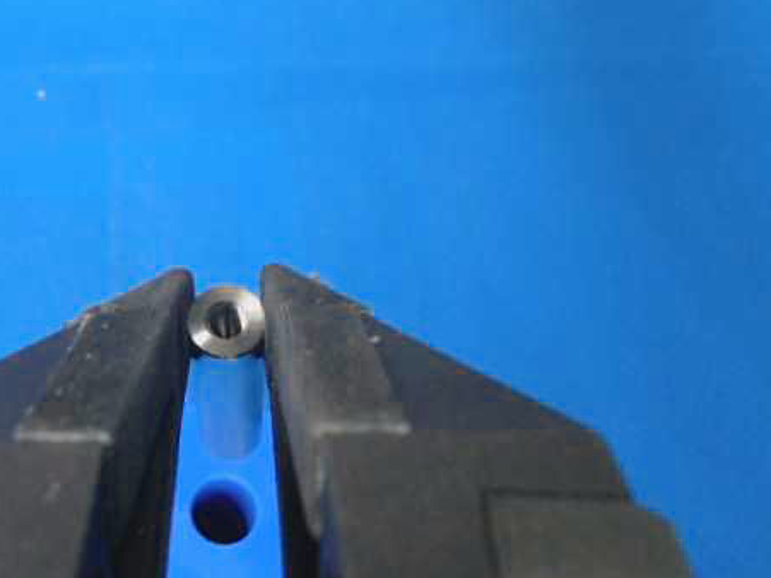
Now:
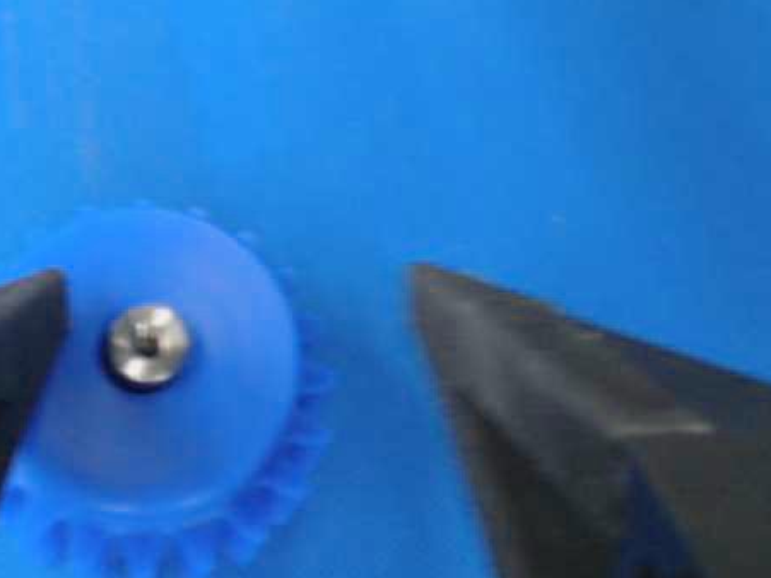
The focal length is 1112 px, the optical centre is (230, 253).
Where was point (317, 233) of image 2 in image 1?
hidden
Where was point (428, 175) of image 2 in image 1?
hidden
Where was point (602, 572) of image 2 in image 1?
on the gripper
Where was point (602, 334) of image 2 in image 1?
on the gripper
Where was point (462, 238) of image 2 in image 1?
hidden
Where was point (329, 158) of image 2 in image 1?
hidden
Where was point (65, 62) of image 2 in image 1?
[115, 290]
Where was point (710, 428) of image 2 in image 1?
on the gripper
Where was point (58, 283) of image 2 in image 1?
moved
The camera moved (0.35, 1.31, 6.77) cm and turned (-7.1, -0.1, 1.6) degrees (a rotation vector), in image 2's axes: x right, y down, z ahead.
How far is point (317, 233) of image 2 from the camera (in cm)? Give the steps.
Match in image 1: hidden, so can't triangulate
Depth by eye ≈ 21.7 cm
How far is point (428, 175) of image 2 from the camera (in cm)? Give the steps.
Match in image 1: hidden, so can't triangulate
Depth by eye ≈ 22.4 cm
